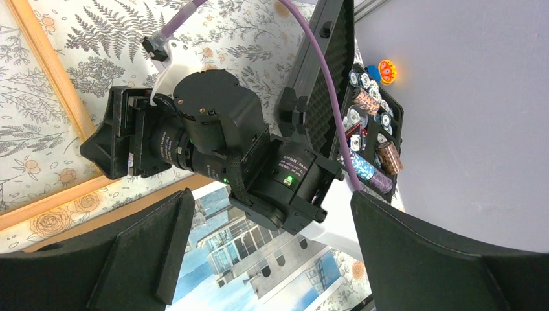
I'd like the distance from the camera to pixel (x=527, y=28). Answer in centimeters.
Approx. 55.7 centimetres.

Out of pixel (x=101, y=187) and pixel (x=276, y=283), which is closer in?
Pixel (x=101, y=187).

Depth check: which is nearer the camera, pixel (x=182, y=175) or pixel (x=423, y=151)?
Pixel (x=182, y=175).

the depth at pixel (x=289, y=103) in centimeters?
Approx. 36.5 centimetres.

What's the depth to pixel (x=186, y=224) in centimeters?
Approx. 13.8 centimetres.

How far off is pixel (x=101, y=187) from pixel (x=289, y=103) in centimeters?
Approx. 27.1 centimetres.

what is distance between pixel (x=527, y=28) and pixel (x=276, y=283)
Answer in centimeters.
Approx. 70.3 centimetres.

